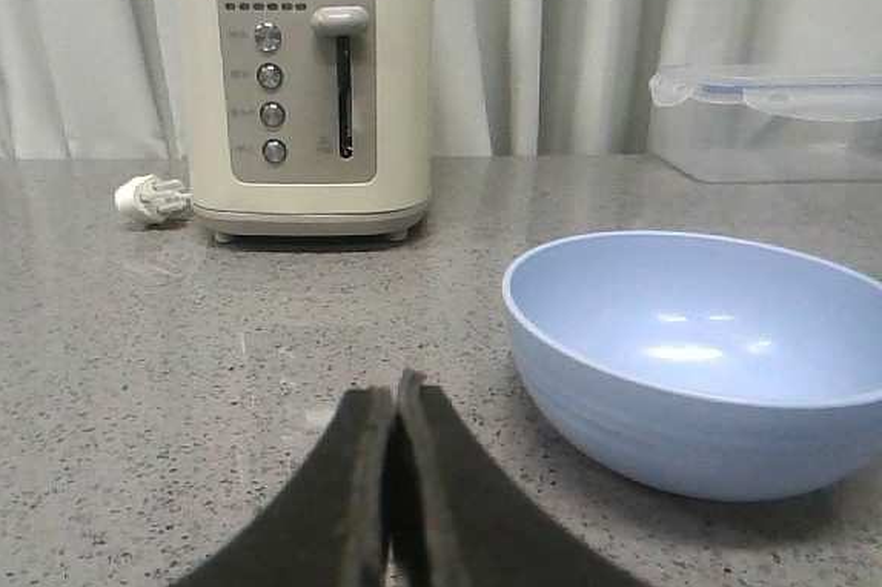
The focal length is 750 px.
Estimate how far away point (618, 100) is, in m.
0.700
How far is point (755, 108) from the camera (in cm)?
55.8
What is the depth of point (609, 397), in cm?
21.3
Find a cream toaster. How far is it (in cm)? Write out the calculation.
Position in the image: (306, 23)
Opposite edges: (185, 84), (429, 84)
Size in pixels = 429 - 185 = 244 px
True size ≈ 13.6 cm
Distance = focal length * true size / size in pixels = 750 * 13.6 / 244 = 41.8 cm
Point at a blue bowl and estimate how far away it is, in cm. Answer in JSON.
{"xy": [709, 364], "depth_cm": 30.1}
